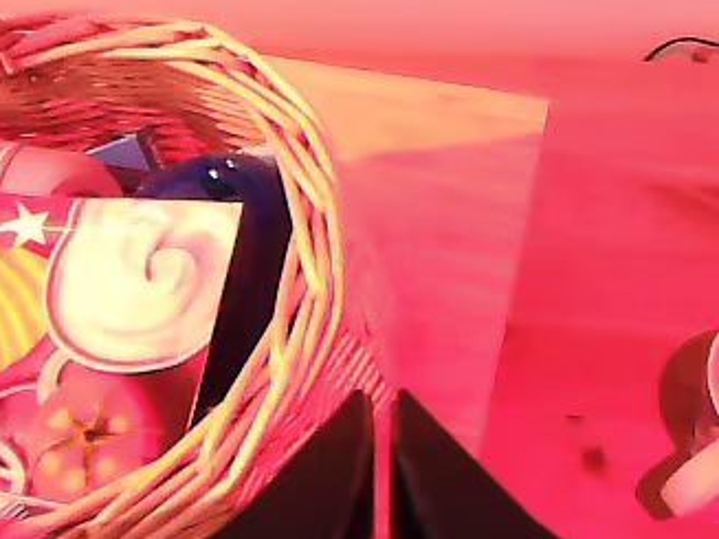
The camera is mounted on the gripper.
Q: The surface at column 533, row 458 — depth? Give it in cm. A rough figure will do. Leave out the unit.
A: 51
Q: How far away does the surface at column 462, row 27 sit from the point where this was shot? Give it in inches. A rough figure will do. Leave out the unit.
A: 25
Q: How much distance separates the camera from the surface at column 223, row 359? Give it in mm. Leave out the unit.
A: 274
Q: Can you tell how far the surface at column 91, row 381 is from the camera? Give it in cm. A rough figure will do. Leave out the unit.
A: 27
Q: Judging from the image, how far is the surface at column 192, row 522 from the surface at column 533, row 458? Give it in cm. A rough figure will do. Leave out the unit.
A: 29
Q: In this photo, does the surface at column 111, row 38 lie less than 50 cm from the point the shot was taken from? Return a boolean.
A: True
